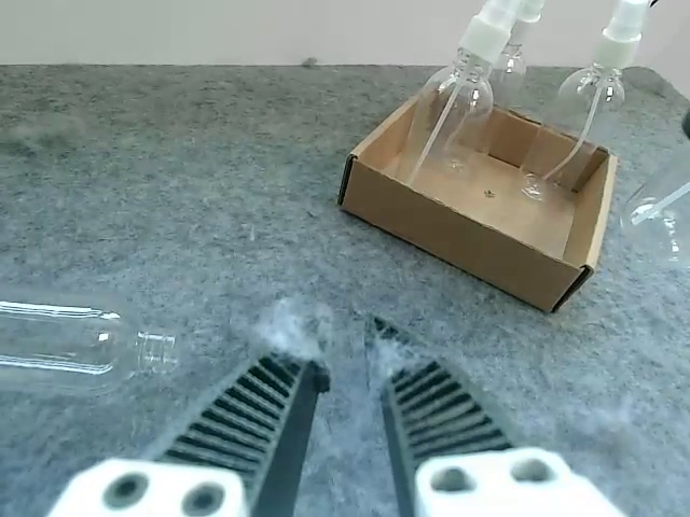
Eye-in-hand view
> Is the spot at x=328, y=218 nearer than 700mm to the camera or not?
yes
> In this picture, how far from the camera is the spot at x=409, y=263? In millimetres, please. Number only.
297
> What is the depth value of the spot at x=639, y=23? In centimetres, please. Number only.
28.3
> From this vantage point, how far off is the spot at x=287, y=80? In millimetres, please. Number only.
437
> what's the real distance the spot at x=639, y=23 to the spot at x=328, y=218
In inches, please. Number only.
8.5
